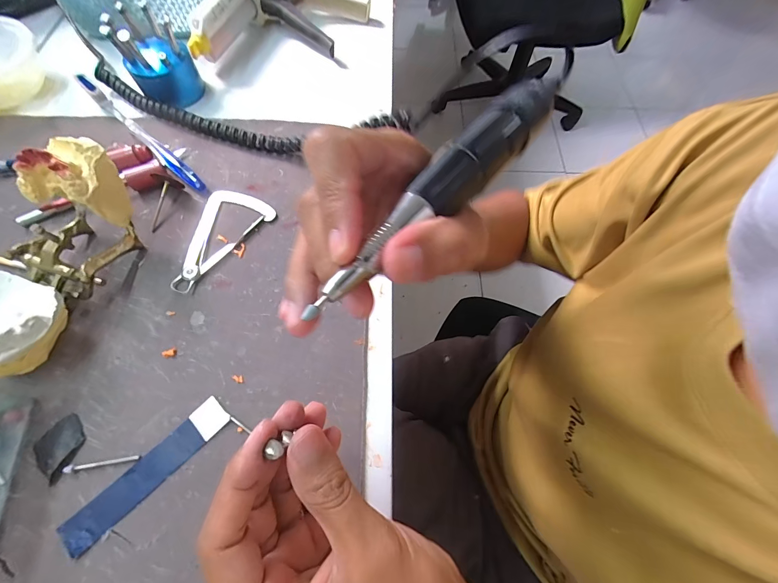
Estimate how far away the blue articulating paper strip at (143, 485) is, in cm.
20.5
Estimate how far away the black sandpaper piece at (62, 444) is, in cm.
20.7
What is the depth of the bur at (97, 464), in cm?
20.5
